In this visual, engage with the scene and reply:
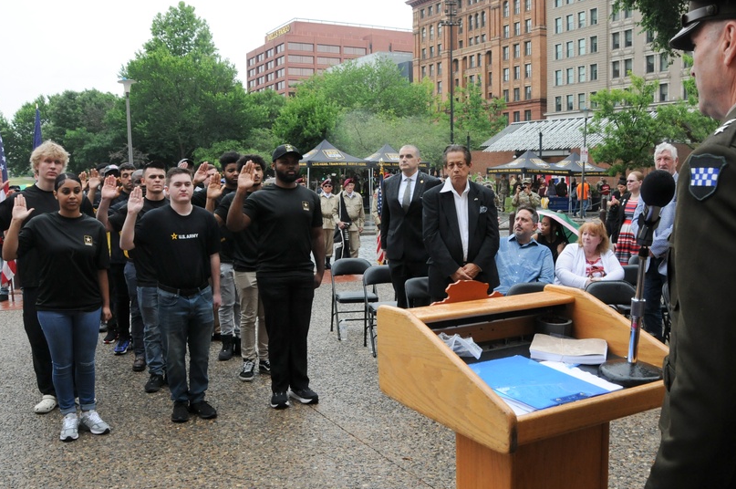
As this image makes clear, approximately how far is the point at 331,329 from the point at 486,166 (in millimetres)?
59960

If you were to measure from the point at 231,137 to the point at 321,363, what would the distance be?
56.7 meters

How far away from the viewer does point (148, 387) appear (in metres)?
6.55

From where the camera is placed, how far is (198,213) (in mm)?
5876

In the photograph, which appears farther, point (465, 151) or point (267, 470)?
point (465, 151)

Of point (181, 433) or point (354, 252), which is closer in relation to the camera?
point (181, 433)

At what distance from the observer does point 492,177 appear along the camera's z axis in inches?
2189

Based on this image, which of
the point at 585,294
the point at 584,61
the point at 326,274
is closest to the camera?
the point at 585,294

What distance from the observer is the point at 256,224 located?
6.06 metres

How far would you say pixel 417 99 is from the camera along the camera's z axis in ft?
250

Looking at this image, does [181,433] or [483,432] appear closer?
[483,432]

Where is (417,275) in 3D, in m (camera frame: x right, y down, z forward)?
(0.53, 0.33, 7.45)

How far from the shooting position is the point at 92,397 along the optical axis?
5583 millimetres

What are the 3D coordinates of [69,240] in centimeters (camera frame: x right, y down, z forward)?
(-228, -3, 548)

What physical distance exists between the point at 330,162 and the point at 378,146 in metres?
30.3

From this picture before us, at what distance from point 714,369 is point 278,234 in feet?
15.4

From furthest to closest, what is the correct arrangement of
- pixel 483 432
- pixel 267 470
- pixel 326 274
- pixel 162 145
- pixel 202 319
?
1. pixel 162 145
2. pixel 326 274
3. pixel 202 319
4. pixel 267 470
5. pixel 483 432

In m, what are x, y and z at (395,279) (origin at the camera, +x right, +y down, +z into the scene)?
(0.30, 0.38, 7.54)

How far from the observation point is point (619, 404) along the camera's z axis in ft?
7.19

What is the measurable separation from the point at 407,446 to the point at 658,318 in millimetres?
3534

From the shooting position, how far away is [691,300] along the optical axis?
1418mm

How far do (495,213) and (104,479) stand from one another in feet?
12.1

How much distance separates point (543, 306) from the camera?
289 cm
